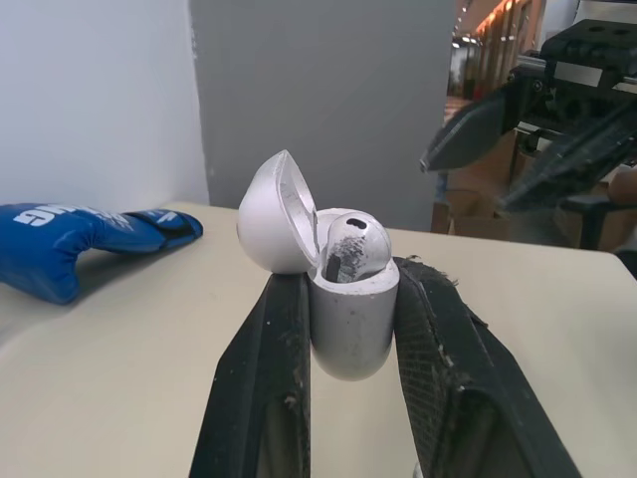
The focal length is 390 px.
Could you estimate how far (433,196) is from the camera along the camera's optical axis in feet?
2.679

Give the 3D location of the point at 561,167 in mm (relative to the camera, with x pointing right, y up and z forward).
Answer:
(86, 25, 138)

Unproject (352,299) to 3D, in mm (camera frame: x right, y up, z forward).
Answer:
(7, -12, 78)

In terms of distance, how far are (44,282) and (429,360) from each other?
451 millimetres

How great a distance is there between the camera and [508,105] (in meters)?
0.184

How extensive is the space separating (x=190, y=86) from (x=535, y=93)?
0.794 meters

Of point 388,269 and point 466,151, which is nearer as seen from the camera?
point 388,269

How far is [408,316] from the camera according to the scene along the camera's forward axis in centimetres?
7.7

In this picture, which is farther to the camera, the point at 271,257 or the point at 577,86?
the point at 577,86

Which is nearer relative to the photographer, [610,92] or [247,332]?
[247,332]

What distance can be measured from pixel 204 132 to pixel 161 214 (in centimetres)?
38.5

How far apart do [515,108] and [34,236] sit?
44.5cm

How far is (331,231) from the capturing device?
0.283 ft

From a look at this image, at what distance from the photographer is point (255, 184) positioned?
0.084 m

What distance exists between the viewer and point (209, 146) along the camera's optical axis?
90.1cm

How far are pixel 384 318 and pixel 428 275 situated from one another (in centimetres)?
1.3

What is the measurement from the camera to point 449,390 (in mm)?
60

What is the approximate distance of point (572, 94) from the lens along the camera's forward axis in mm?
169

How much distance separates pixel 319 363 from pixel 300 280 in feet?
0.072

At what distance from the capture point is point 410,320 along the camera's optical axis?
0.075 metres

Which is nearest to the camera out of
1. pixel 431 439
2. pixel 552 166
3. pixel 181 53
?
pixel 431 439

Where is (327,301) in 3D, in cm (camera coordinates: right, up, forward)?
(0.2, -1.2, 8.0)

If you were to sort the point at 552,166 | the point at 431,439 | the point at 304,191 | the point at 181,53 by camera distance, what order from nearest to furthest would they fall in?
the point at 431,439
the point at 304,191
the point at 552,166
the point at 181,53
